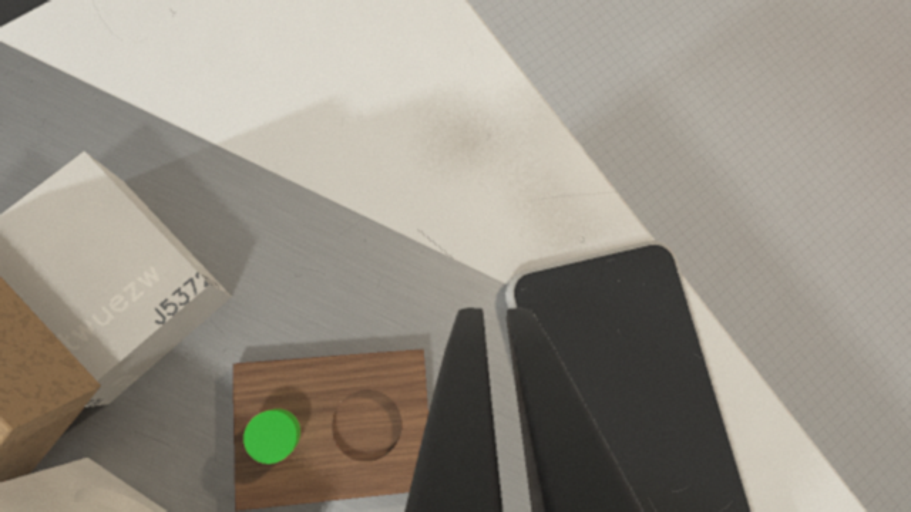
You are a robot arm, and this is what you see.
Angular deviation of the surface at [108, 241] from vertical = 90 deg
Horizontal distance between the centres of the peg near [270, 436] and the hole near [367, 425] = 3.4 cm
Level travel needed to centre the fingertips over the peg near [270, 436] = 7.3 cm
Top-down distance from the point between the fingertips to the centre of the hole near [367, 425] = 4.4 cm
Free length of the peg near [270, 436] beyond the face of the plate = 1.3 cm
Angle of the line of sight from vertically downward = 13 deg
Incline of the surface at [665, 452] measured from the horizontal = 0 deg
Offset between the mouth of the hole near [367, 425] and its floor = 0.5 cm
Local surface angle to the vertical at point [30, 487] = 0 deg
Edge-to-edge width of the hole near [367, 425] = 2.7 cm
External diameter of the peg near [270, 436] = 1.8 cm
